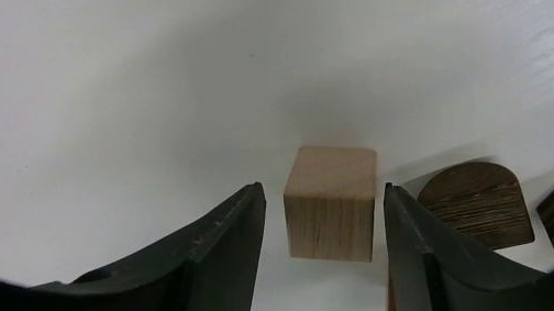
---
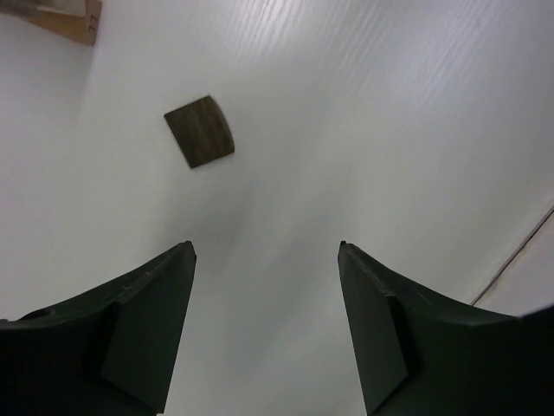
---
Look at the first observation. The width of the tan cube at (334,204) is 0.029 m.
